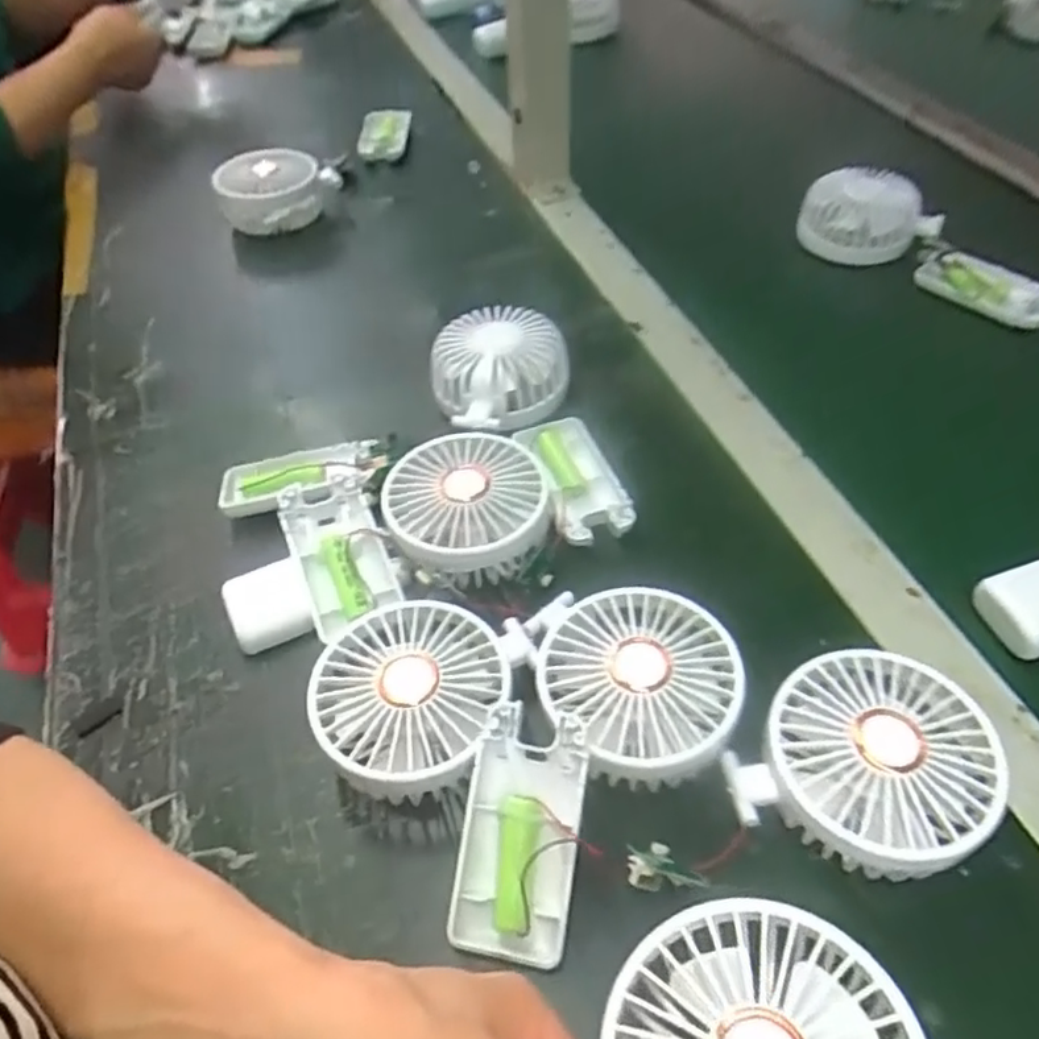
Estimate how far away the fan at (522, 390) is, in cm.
48.0
